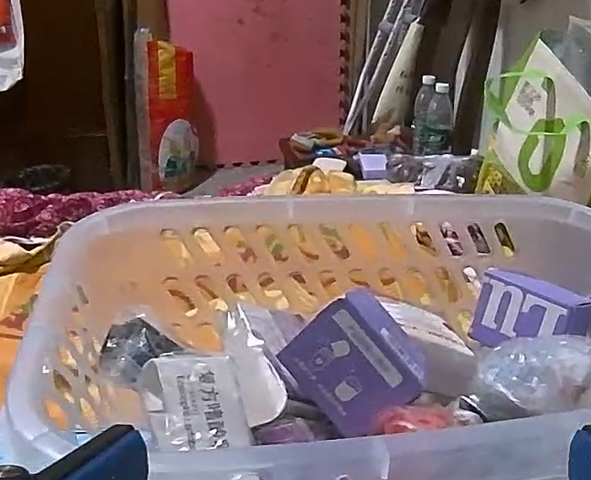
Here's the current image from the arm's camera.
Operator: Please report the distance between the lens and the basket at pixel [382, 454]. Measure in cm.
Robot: 17.2 cm
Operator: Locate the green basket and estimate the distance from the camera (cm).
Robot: I don't see any green basket in this image.
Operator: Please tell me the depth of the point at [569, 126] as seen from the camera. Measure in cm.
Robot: 93.6 cm
